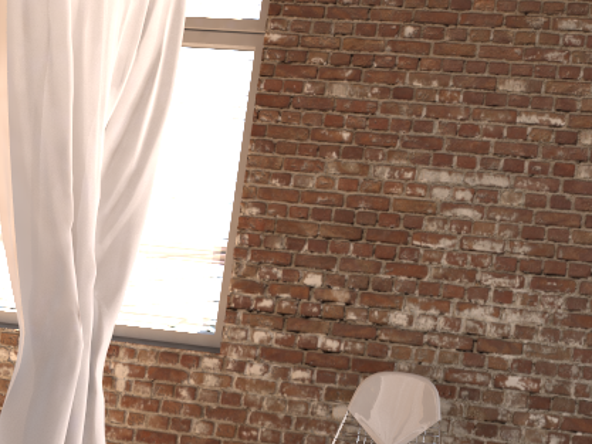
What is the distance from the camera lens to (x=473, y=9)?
5.14 metres

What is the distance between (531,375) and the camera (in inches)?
191

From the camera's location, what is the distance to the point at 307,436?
5133 mm

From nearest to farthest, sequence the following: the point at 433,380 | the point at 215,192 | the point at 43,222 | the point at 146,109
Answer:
the point at 43,222
the point at 146,109
the point at 433,380
the point at 215,192

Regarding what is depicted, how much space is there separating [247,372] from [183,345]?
0.37 meters

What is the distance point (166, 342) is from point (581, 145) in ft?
6.44

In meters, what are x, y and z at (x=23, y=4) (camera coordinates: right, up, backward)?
(-0.62, 0.50, -2.98)

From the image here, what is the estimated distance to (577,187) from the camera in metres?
4.89

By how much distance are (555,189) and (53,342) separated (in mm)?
2357

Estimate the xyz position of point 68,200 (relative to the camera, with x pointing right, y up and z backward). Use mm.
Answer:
(-543, 52, -3133)

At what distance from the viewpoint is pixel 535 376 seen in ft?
15.9

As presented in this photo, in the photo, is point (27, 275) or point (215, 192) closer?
point (27, 275)

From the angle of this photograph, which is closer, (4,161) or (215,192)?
(4,161)

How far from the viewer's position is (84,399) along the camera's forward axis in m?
3.30

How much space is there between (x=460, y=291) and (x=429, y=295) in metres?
0.13

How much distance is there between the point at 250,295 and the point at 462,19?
1.45 m

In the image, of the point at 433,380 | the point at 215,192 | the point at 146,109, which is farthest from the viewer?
the point at 215,192

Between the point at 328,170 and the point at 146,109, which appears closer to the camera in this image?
the point at 146,109

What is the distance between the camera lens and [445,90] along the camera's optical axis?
5130 mm

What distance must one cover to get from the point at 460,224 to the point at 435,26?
0.85m

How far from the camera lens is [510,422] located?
4.86 meters

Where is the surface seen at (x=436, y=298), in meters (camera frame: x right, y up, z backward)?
(0.57, -0.31, -5.03)

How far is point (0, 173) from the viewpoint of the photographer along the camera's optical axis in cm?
357
